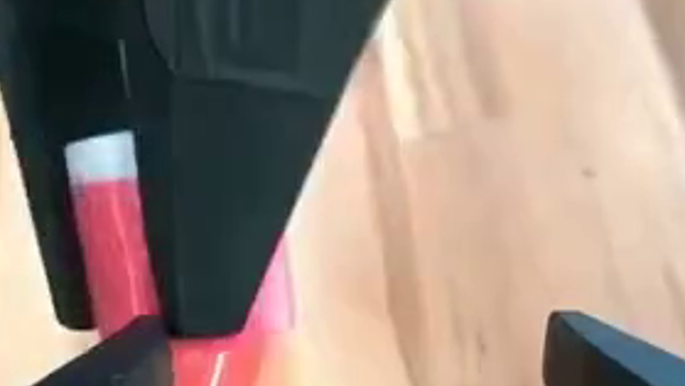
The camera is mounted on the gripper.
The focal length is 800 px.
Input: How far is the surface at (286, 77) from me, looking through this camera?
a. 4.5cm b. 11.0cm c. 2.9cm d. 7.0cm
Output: b
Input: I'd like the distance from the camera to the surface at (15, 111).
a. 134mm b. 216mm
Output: a
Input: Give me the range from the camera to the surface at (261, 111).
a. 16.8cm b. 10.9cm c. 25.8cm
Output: b
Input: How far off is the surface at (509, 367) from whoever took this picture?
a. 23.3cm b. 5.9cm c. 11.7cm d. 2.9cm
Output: a
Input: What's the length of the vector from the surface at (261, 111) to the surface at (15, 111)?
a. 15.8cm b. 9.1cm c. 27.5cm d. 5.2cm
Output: d
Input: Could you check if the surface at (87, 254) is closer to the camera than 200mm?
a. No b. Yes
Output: b
